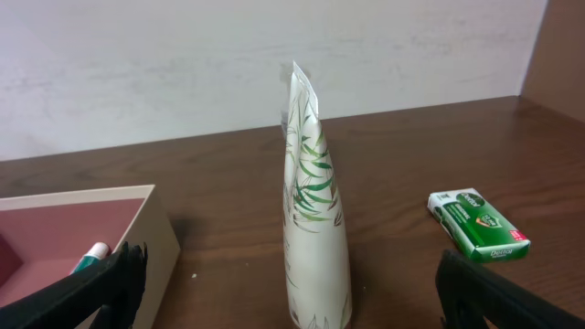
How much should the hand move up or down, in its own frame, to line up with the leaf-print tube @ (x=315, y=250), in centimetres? The up/down move of the end effector in its own frame that lines it up with the leaf-print tube @ (x=315, y=250) is 5.1 cm down.
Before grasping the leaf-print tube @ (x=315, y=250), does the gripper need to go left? Nope.
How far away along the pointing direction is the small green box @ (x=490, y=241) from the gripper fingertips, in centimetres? 14.7 cm ahead.
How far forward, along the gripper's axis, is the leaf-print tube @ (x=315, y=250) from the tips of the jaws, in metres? Still 0.069 m.
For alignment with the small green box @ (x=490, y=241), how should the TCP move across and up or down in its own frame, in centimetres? It's 18.5 cm to the right and 10.8 cm down in the gripper's frame.
